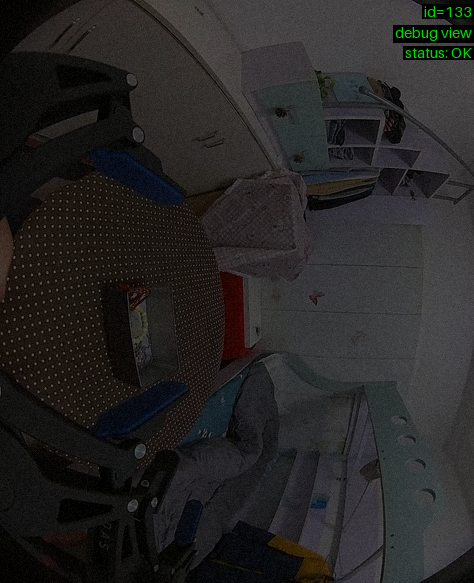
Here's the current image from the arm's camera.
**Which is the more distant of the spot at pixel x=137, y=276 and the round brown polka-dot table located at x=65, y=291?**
the spot at pixel x=137, y=276

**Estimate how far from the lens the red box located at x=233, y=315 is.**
approximately 1.693m

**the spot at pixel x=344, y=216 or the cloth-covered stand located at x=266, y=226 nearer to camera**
the cloth-covered stand located at x=266, y=226

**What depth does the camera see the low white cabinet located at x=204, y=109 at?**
approximately 0.584m

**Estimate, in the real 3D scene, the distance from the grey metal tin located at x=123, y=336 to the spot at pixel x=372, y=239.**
approximately 1.856m

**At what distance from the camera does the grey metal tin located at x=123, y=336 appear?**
approximately 0.266m

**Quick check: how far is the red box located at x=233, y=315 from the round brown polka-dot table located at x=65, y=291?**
approximately 1.487m

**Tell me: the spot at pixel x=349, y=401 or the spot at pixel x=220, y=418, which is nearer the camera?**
the spot at pixel x=220, y=418

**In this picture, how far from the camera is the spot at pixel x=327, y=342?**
approximately 1.803m

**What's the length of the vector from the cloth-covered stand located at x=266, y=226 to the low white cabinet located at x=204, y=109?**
approximately 0.712m

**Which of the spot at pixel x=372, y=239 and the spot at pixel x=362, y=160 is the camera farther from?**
the spot at pixel x=372, y=239

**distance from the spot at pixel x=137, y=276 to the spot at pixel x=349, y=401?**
approximately 2.040m

